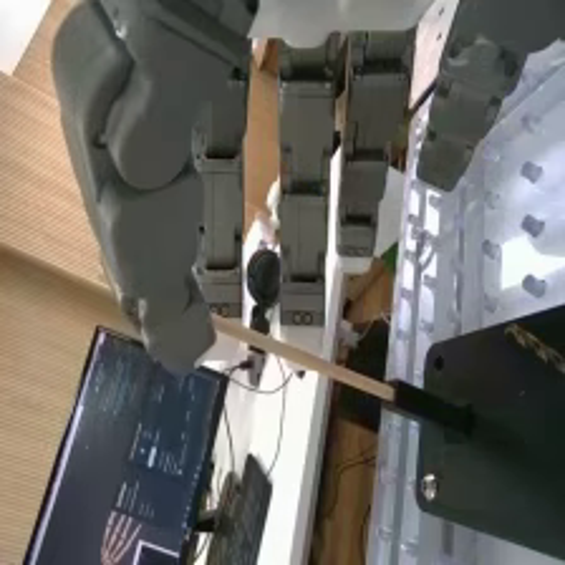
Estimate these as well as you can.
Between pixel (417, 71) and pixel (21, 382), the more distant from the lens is pixel (21, 382).
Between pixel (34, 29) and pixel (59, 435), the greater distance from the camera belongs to pixel (34, 29).
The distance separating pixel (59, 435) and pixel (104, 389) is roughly 1.9 m.
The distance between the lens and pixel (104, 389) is 0.8 m.
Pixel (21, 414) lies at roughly 2.2 m from the camera.
